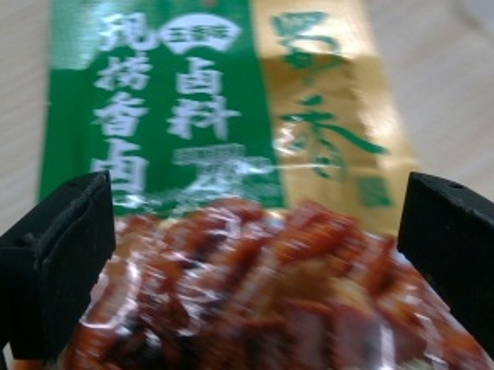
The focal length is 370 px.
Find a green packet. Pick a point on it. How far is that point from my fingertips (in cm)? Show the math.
Where the fingertips would meet: at (256, 192), depth ≈ 11.4 cm
Green packet: at (220, 96), depth ≈ 16.7 cm
Forward = object depth − fingertip depth = 16.7 − 11.4 = 5.3 cm
Right of the fingertips ≈ -1.2 cm
Down from the fingertips ≈ -4.0 cm
Total distance = √(forward² + right² + down²) = √(5.3² + (-1.2)² + (-4.0)²) = 6.7 cm
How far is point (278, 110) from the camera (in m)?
0.163
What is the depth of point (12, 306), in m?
0.063
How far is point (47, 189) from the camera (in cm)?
15.7
